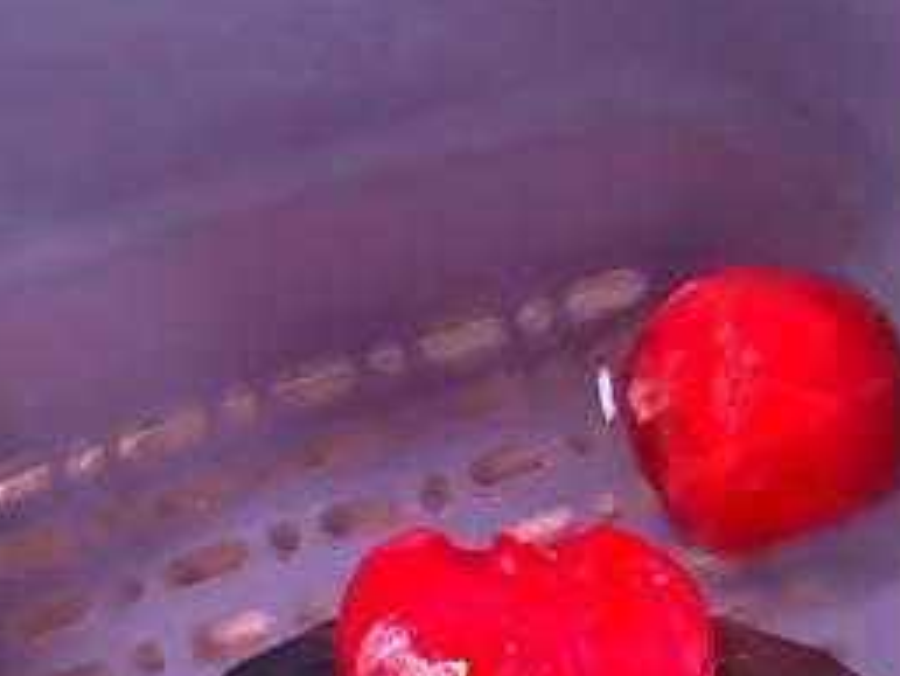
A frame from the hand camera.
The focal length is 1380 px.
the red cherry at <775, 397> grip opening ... 28mm
